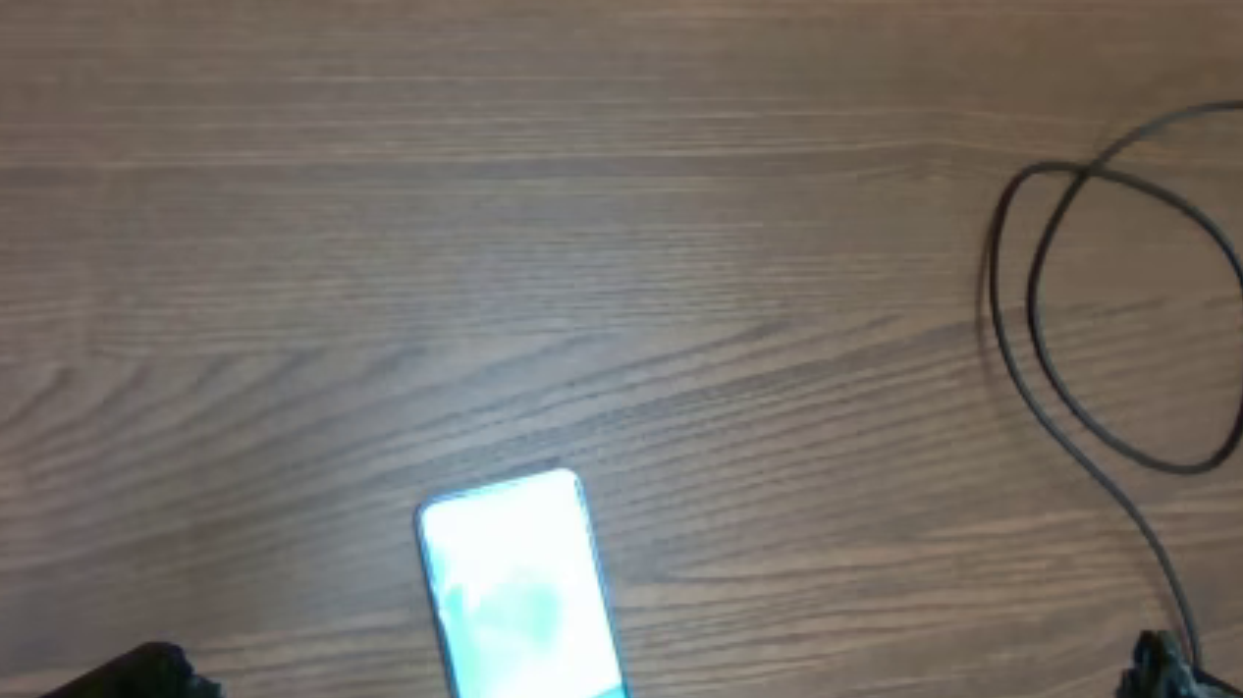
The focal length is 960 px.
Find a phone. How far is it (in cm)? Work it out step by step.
Location: (508, 546)
Edge pixels: (452, 683), (616, 646)
Size in pixels = sqrt((616 - 452)^2 + (683 - 646)^2) = 168 px
Actual size: about 7.4 cm
Depth = focal length * actual size / size in pixels = 960 * 7.4 / 168 = 42.3 cm
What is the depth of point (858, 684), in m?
0.480
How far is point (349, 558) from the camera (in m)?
0.420
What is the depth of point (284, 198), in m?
0.444
